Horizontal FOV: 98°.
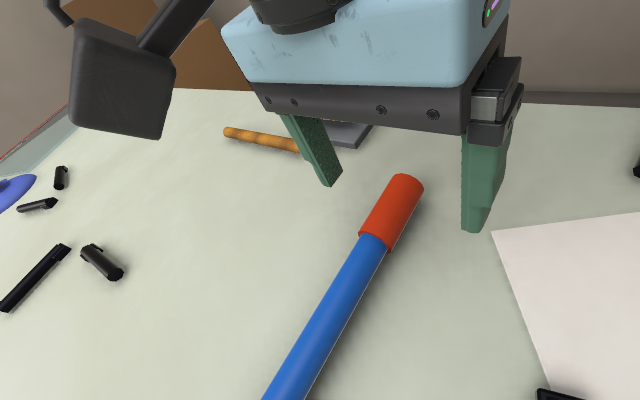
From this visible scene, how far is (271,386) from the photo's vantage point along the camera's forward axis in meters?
0.16

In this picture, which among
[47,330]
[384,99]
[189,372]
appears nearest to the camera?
[384,99]

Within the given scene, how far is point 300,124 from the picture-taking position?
184 mm

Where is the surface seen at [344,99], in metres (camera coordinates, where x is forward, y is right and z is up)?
(0.119, 0.010, 0.043)

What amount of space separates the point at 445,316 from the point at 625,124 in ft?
0.66

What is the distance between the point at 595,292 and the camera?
6.01 inches

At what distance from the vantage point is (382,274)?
8.05 inches

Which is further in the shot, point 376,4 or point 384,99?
point 384,99

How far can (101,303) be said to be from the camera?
11.65 inches

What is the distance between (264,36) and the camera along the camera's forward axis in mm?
116

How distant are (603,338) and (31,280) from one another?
558 millimetres

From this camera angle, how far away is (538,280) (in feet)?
0.54

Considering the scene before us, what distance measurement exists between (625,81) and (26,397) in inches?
69.87

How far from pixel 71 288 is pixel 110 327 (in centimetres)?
11.3

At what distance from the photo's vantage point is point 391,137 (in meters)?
0.29

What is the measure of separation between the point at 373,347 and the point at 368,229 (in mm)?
76

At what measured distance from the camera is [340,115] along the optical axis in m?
0.13

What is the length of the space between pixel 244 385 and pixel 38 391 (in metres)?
0.22

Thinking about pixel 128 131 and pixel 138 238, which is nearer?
pixel 128 131

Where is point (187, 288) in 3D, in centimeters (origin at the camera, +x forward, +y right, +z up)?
(26.5, -12.6, -8.4)

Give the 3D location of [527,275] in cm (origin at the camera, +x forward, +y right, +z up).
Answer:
(16.9, 12.6, -4.6)

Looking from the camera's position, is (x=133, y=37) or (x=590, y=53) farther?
(x=590, y=53)

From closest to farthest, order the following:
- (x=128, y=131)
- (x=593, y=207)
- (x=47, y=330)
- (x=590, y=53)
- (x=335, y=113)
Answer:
(x=128, y=131)
(x=335, y=113)
(x=593, y=207)
(x=47, y=330)
(x=590, y=53)
